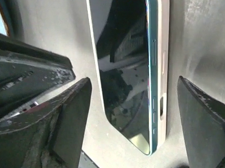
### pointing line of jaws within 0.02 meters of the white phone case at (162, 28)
No.

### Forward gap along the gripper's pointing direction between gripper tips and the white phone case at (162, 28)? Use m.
0.025 meters.

